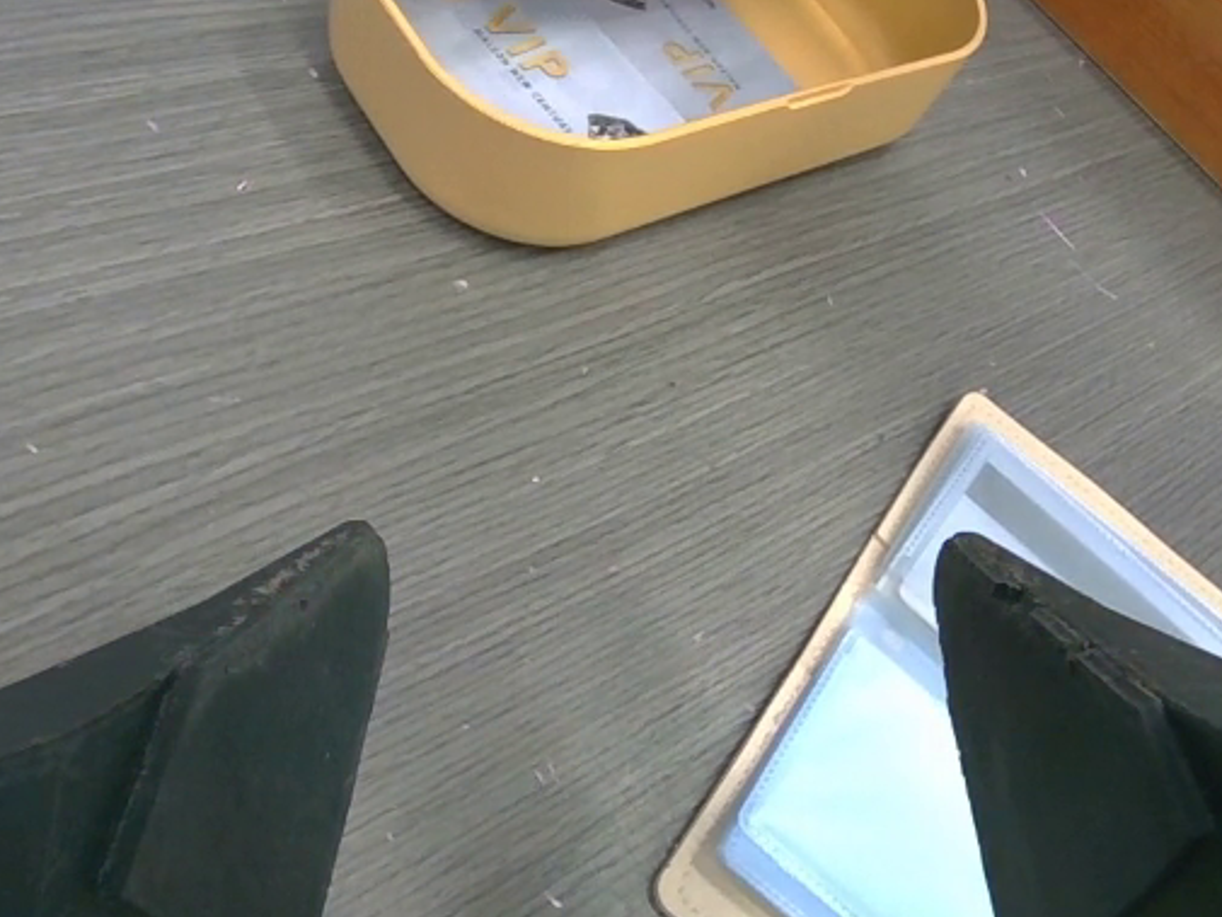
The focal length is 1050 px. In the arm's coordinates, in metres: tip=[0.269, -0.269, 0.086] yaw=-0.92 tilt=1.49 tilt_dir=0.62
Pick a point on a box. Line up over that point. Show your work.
Box: at (860, 1)
Where the gripper would land: (535, 714)
Error right in the image ≈ 0.080 m
Error up in the image ≈ 0.232 m
Image right, in the arm's axes = (cos(yaw), sin(yaw)) = (cos(-0.92), sin(-0.92)) = (0.606, -0.796)
Image up, in the arm's axes = (-sin(yaw), cos(yaw)) = (0.796, 0.606)
Move = error right · image right + error up · image up = 0.080 · (0.606, -0.796) + 0.232 · (0.796, 0.606) = (0.233, 0.077) m
Target = tip + move = (0.269, -0.269) + (0.233, 0.077) = (0.502, -0.192) m
Distance to move = √(0.233² + 0.077²) = 0.245 m
Lined up before the move (within 0.02 m)? 0.245 ≥ 0.02, so no
